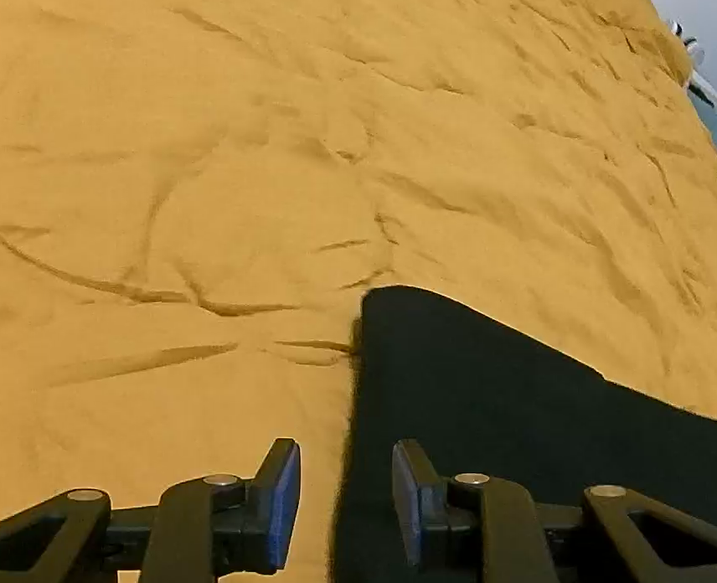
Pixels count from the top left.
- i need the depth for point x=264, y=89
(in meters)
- 0.449 meters
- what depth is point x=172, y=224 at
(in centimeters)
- 32.9 centimeters
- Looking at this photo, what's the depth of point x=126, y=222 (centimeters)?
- 31.2 centimeters
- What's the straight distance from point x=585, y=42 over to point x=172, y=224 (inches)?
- 36.3 inches
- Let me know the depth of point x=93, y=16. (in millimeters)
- 418 millimeters
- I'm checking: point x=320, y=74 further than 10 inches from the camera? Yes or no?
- Yes
